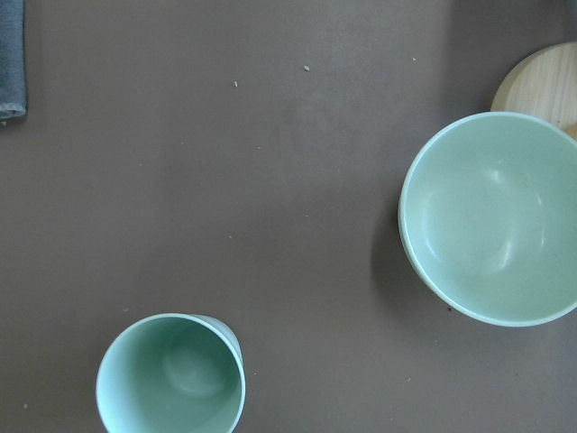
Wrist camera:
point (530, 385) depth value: 299 mm
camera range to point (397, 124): 324 mm
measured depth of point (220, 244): 310 mm
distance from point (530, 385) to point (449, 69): 245 mm
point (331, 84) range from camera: 328 mm
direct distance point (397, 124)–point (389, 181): 46 mm
